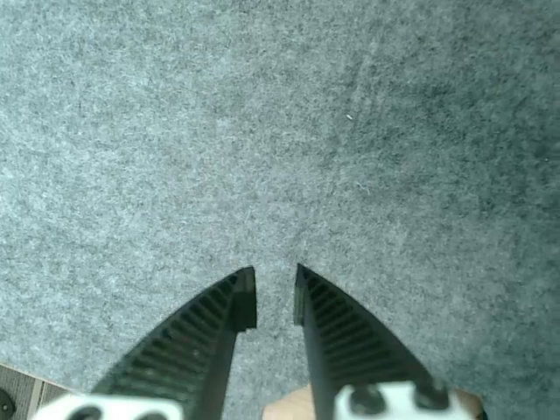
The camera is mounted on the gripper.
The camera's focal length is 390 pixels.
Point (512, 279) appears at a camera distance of 21.4 cm.
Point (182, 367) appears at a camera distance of 8.8 cm.
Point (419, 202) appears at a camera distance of 21.0 cm.
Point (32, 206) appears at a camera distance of 23.5 cm.
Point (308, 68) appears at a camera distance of 20.2 cm.
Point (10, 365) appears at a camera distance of 25.7 cm.
